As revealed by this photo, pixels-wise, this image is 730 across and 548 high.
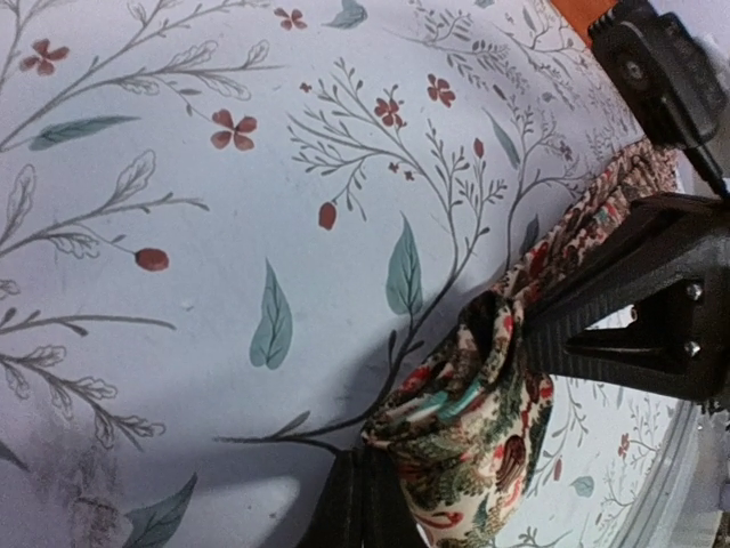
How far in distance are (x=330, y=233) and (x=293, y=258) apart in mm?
14

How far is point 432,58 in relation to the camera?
6.05 inches

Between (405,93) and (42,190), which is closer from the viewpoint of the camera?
(42,190)

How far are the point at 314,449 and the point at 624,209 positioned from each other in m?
0.241

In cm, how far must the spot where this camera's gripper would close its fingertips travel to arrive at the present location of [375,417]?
1.4

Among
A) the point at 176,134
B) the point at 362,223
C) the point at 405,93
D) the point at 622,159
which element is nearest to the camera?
the point at 176,134

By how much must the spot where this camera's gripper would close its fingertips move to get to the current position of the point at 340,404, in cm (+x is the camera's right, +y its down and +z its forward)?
(-0.6, -1.6, 0.6)

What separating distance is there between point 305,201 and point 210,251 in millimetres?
31

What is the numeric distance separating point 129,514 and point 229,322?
5.3 cm

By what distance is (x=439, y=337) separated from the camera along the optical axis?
12.2cm

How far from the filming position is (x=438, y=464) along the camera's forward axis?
0.084m

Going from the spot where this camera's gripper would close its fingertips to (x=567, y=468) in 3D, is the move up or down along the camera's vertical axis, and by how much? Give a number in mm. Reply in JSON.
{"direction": "down", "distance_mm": 42}

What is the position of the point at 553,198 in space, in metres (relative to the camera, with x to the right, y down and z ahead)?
(0.099, -0.036, 0.181)

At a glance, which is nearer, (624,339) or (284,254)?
(284,254)

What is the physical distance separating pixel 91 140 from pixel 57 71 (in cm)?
2.6

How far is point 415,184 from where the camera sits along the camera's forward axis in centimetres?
13.0

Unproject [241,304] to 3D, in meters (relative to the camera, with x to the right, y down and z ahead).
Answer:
(-0.029, 0.009, 0.091)

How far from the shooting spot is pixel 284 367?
9.4 cm

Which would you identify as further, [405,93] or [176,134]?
[405,93]

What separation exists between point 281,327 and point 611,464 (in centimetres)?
20.9

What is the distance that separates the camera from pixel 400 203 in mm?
125

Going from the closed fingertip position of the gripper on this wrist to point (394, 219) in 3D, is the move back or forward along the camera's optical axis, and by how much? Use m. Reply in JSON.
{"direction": "forward", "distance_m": 0.028}

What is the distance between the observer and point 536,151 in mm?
183

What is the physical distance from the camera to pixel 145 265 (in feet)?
0.265

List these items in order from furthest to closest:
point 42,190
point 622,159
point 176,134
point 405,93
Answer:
point 622,159 > point 405,93 > point 176,134 > point 42,190

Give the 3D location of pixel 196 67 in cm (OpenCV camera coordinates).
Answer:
(-4.8, -5.8, 9.6)

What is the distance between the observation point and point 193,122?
0.093 metres
